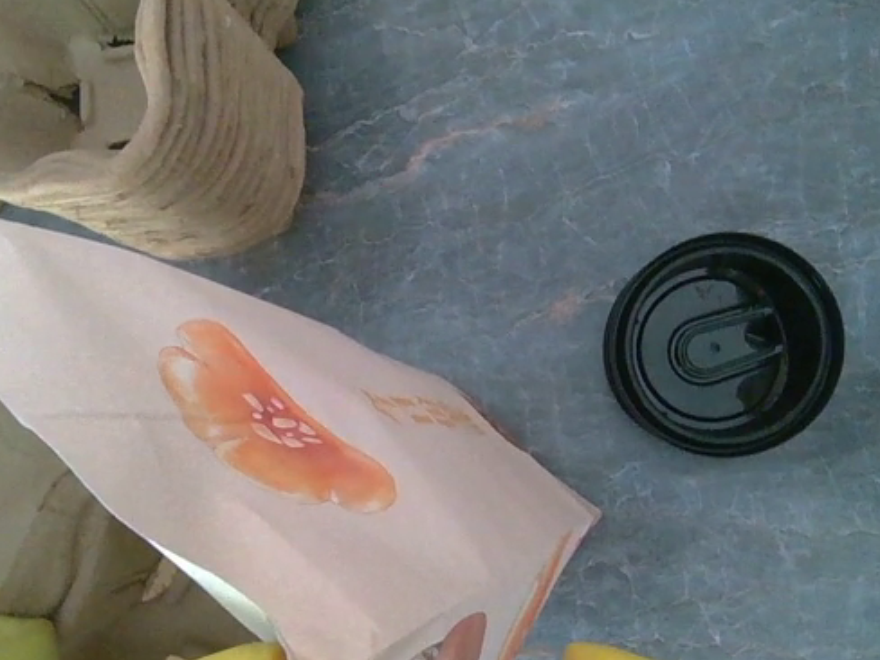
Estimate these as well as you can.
Could you tell me the width of the black lid? Roughly is fine.
The true width of the black lid is 9 cm.
Estimate how far from the lens the black lid is. Roughly is fine.
The camera sees the black lid at a depth of 30 cm.
